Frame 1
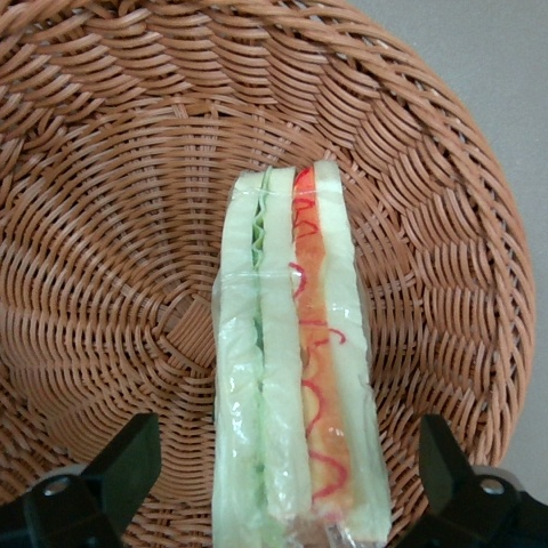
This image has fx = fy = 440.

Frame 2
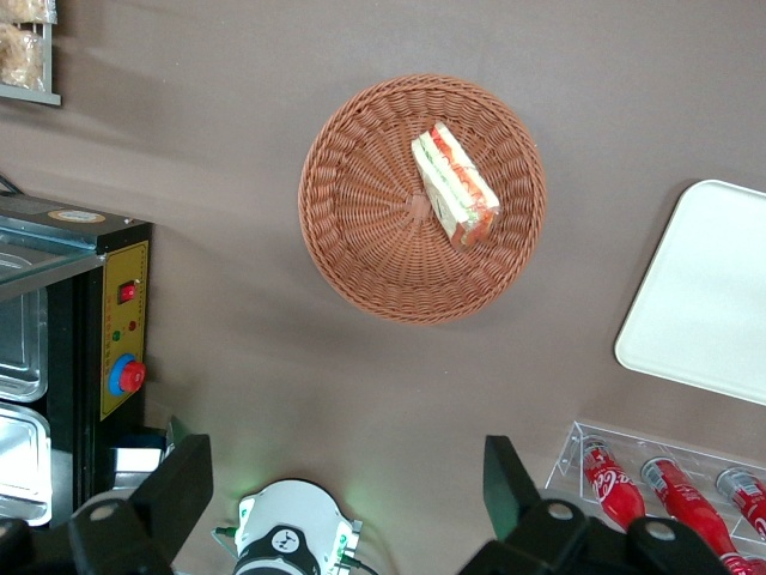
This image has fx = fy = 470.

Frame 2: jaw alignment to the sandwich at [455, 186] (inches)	right: 3.5, up: 4.3
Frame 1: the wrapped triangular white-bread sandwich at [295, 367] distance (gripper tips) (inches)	1.4
